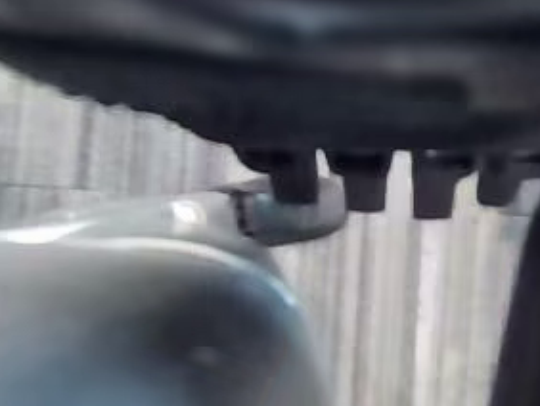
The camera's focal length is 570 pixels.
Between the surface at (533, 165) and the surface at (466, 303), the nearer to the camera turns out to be the surface at (533, 165).
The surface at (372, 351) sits 0.646 metres from the camera.
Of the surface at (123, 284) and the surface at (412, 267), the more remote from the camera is the surface at (412, 267).
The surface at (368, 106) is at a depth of 0.061 metres.
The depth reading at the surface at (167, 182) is 0.621 metres.
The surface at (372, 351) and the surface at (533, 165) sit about 0.607 metres from each other.
